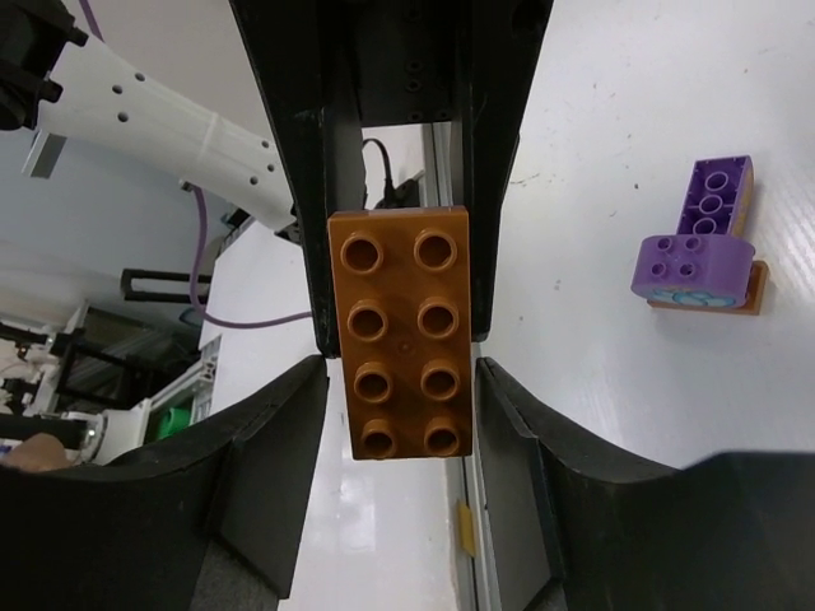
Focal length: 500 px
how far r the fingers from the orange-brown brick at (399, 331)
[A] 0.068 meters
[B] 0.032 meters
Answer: [B]
